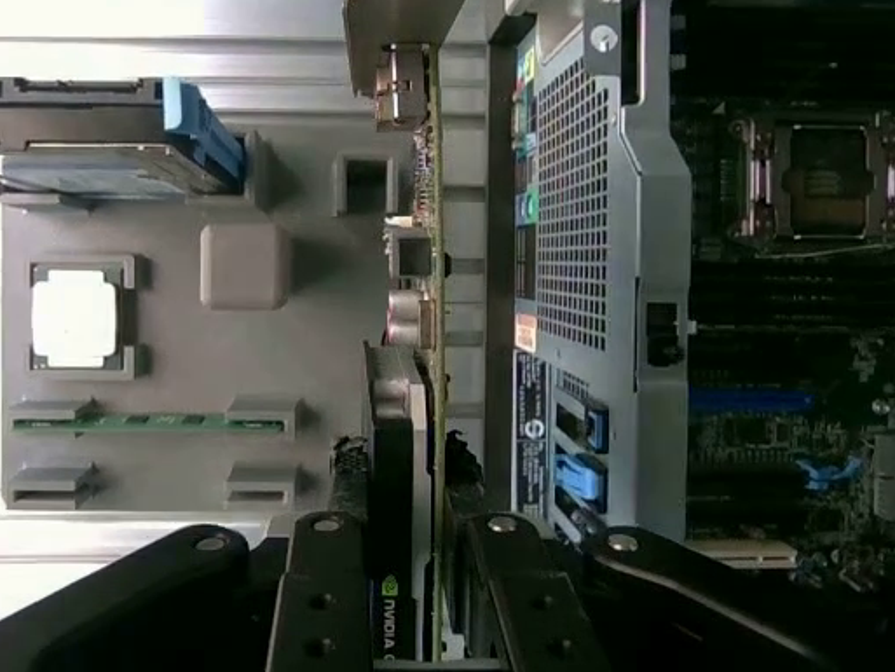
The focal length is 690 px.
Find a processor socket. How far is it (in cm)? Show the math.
Location: (822, 171)
Edges: (820, 112), (820, 240)
Apparent span = 240 - 112 = 128 px
Real span ~ 6.8 cm
Depth = focal length * real span / apparent span = 690 * 6.8 / 128 = 36.7 cm
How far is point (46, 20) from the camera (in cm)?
37.3
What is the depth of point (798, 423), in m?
0.366
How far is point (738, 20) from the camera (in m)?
0.361
